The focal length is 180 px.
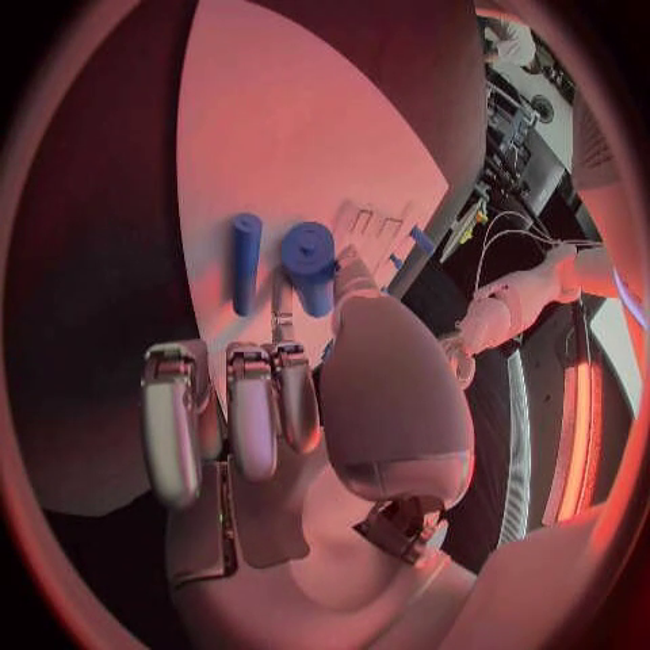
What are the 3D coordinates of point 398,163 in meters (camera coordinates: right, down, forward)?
(0.069, -0.114, 0.127)

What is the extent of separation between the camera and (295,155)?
0.076m

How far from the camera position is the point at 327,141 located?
8.0 centimetres

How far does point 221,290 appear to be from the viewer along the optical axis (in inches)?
3.96

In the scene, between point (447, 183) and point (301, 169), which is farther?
point (447, 183)

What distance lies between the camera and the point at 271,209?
0.293ft

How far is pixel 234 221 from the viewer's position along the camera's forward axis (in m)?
0.073

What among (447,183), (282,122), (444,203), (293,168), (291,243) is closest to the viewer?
(282,122)

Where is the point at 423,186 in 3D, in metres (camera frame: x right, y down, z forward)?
(0.131, -0.142, 0.185)

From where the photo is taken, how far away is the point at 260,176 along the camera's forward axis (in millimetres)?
73

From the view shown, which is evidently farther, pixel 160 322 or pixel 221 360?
pixel 221 360

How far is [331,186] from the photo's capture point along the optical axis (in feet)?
0.344

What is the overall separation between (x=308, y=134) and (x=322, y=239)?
0.053m

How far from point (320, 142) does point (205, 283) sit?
88 millimetres

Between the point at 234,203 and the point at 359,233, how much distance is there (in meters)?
0.100

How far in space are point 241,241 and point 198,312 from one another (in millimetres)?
50

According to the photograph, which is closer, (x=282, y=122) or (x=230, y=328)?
(x=282, y=122)

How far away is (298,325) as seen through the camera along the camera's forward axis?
20.4 cm

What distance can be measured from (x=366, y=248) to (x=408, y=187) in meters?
0.081

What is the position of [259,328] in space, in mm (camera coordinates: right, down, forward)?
(-54, 3, 155)

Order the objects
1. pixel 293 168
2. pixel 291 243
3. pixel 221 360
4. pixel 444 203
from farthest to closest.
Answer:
pixel 444 203 → pixel 221 360 → pixel 291 243 → pixel 293 168

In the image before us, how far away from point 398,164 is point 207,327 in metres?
0.187

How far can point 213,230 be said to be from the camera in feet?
0.242
